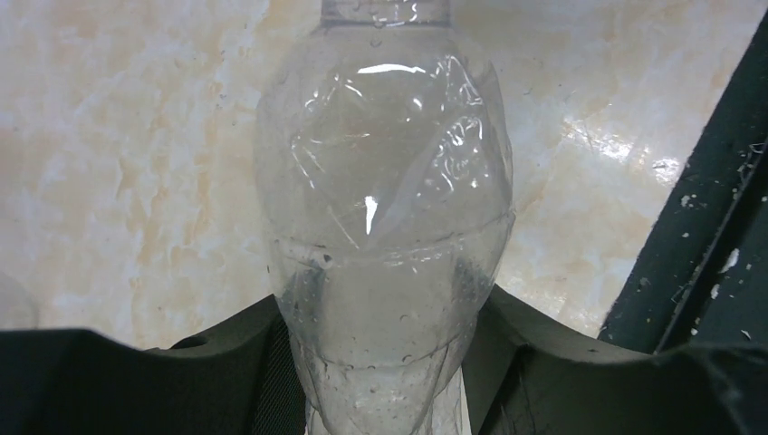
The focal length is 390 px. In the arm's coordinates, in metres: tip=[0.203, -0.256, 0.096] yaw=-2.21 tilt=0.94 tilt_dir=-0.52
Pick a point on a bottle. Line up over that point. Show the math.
Bottle: at (385, 154)
Going straight down, the gripper lands at: (411, 259)
Gap right in the picture ~ -0.015 m
Gap up in the picture ~ 0.062 m
Picture right, in the arm's axes = (cos(yaw), sin(yaw)) = (cos(-2.21), sin(-2.21)) = (-0.597, -0.803)
Picture up, in the arm's axes = (-sin(yaw), cos(yaw)) = (0.803, -0.597)
Move = gap right * picture right + gap up * picture up = -0.015 * (-0.597, -0.803) + 0.062 * (0.803, -0.597) = (0.059, -0.025) m
Goal = tip + move = (0.203, -0.256) + (0.059, -0.025) = (0.262, -0.281) m
Distance to move = sqrt(0.059**2 + (-0.025)**2) = 0.064 m
Lined up to begin with (within 0.02 m)? 0.064 >= 0.02, so no
